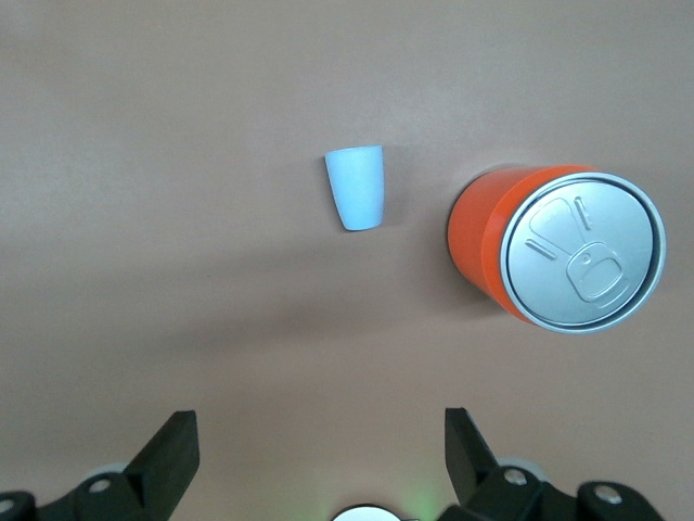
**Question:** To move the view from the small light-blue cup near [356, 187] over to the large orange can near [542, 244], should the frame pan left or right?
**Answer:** right

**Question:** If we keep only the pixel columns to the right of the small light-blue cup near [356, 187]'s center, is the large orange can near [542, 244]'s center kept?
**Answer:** yes

